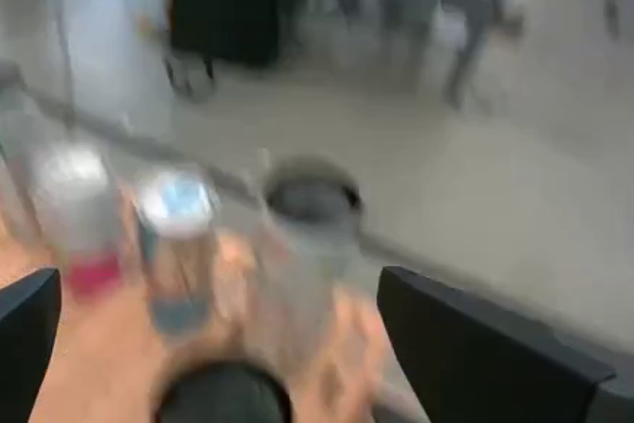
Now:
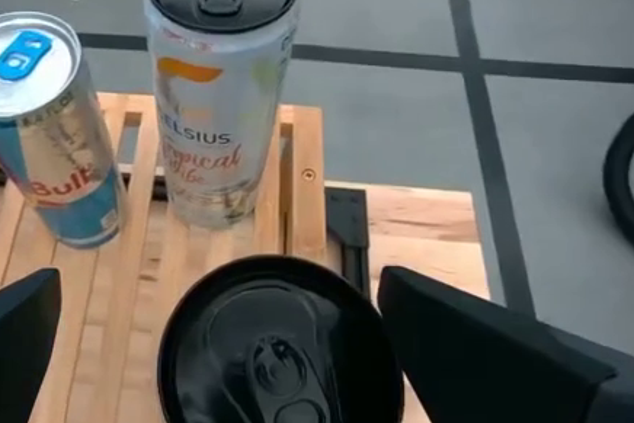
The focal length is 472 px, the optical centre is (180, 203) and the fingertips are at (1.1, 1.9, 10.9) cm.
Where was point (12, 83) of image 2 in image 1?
[168, 212]
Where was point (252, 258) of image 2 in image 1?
[243, 359]
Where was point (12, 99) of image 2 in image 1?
[164, 222]
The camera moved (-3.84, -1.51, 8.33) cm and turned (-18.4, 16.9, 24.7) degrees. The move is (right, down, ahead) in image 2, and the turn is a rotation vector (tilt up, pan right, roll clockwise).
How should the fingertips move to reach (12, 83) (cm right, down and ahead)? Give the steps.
In image 1: (168, 212)
Lens distortion: small, but there's too little parallax to triangulate reliably
Depth by eye ≈ 17.4 cm
Right of the camera = (x - centre x) * depth / focal length = (12 - 180) * 17.4 / 472 = -6.2 cm
Down from the camera = (y - centre y) * depth / focal length = (83 - 203) * 17.4 / 472 = -4.4 cm
Offset = (right, down, depth) - fingertips = (-6.2, -4.4, 17.4) - (1.1, 1.9, 10.9) = (-7.3, -6.3, 6.5) cm
If I closed now, would that point be between the fingertips? no
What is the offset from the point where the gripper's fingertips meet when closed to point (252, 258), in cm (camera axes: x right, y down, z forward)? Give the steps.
In image 1: (243, 359)
Lens distortion: small
With the camera's turn undone = (243, 359) rotated by (18.4, -16.9, -24.7) degrees = (131, 196)
Parallax in x = 131 - 252 = -121 px
Pixels from centre = 131 - 180 = -49 px
Depth = (focal length * move right - pixels from centre * move ahead) / parallax = (472 * (-3.84) - (-49) * 8.33) / (-121) = (-1812.48 - (-408.17)) / (-121) = -1404.31 / (-121) = 11.6 cm
Right of the camera = (x - centre x) * depth / focal length = (252 - 180) * 11.6 / 472 = 1.8 cm
Down from the camera = (y - centre y) * depth / focal length = (258 - 203) * 11.6 / 472 = 1.4 cm
Offset = (right, down, depth) - fingertips = (1.8, 1.4, 11.6) - (1.1, 1.9, 10.9) = (0.7, -0.5, 0.7) cm
If I closed now, would that point be between the fingertips? maybe
